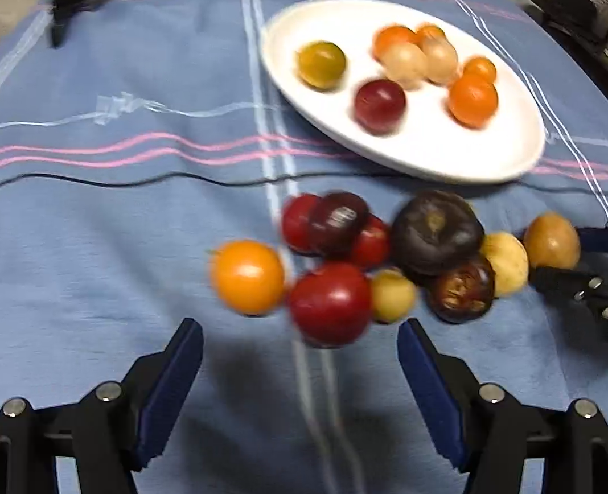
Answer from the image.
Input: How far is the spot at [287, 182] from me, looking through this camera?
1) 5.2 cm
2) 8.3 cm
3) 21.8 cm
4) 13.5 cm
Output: 3) 21.8 cm
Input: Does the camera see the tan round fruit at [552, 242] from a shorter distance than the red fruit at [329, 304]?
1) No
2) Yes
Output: 1) No
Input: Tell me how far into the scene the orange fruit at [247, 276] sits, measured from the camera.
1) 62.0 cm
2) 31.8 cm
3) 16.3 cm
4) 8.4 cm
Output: 3) 16.3 cm
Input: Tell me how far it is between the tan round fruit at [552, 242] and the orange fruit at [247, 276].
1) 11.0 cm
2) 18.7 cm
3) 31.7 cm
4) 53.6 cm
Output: 2) 18.7 cm
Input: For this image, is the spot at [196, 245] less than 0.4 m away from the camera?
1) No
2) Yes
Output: 2) Yes
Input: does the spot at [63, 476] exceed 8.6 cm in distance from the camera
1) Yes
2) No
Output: 1) Yes
